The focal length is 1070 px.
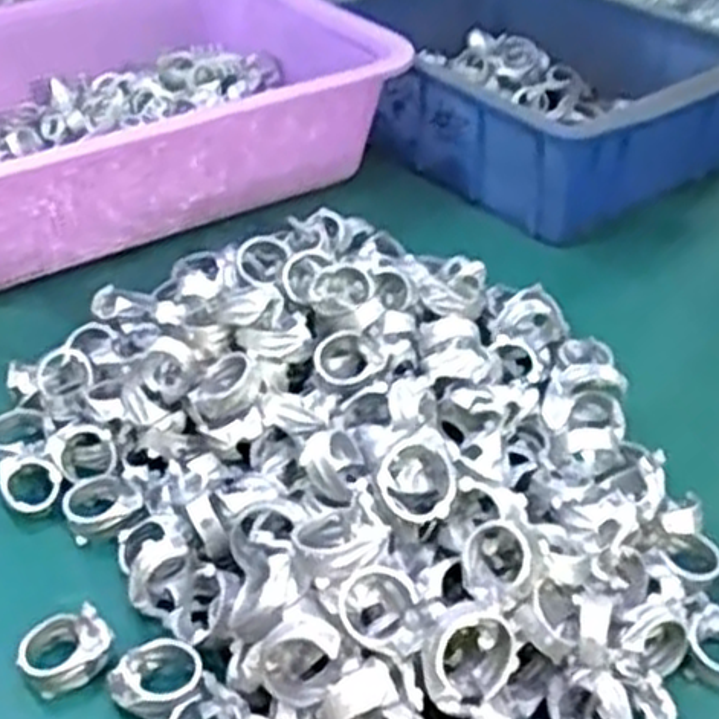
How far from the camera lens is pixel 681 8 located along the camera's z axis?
0.684 metres

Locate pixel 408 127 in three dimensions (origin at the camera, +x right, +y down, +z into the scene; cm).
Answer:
(2.9, -13.8, 63.7)

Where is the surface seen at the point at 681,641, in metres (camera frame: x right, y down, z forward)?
(0.106, 0.093, 0.358)

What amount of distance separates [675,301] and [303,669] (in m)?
0.295

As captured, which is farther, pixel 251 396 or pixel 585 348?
pixel 585 348

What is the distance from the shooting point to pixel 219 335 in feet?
1.432

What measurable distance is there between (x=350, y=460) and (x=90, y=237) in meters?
0.237

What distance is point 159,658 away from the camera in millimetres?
355

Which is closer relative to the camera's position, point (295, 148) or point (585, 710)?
point (585, 710)

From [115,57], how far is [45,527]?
0.393 m

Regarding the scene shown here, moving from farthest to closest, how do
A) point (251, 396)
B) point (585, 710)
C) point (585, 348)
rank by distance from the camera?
1. point (585, 348)
2. point (251, 396)
3. point (585, 710)

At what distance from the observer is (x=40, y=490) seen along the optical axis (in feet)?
1.367

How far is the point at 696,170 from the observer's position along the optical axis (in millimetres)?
626

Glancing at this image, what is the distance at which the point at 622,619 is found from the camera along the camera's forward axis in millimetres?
350

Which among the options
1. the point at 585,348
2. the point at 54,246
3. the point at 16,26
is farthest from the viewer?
the point at 16,26

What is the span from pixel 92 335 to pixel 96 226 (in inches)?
3.78

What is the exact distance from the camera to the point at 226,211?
1.947ft

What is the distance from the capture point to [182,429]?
430 mm

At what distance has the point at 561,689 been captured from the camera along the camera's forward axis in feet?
1.102

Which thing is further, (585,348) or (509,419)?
(585,348)

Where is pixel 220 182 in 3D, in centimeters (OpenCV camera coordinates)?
(-7.5, -9.6, 57.8)

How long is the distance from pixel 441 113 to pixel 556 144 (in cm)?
8.8

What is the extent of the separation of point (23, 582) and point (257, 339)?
0.419 ft
